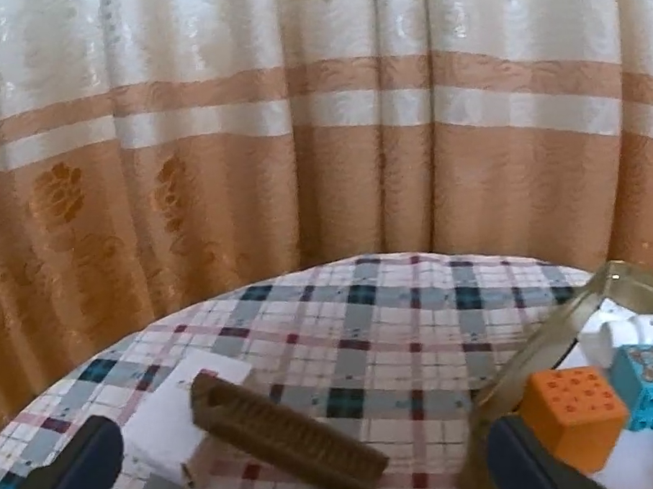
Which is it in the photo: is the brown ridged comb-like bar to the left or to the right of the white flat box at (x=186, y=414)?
Right

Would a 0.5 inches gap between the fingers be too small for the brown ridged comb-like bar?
Yes

